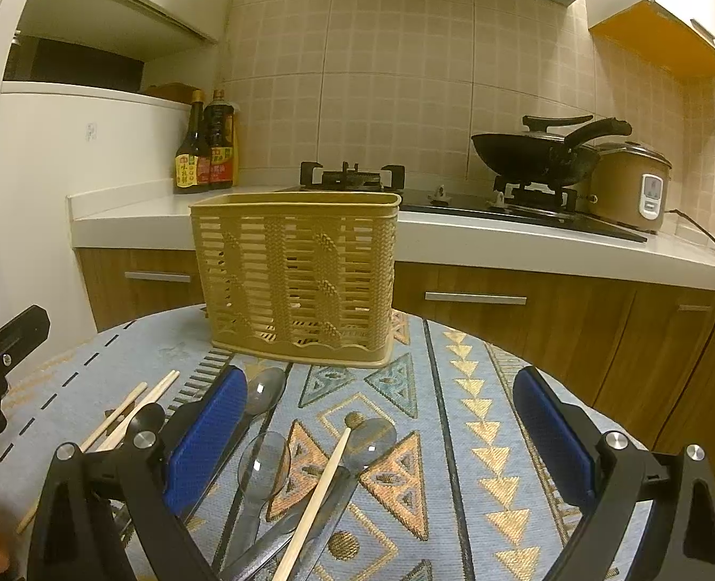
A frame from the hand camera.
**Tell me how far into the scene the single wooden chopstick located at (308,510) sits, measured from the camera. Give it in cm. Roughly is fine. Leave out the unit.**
15

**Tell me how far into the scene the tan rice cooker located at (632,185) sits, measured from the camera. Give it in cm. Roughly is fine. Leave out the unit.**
62

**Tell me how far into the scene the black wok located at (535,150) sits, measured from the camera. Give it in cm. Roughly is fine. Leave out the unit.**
52

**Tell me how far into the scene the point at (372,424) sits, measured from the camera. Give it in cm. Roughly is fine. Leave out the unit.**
23

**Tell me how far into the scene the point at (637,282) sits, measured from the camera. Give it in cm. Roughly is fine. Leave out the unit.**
39

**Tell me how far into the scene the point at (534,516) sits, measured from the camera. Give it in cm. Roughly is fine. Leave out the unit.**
14

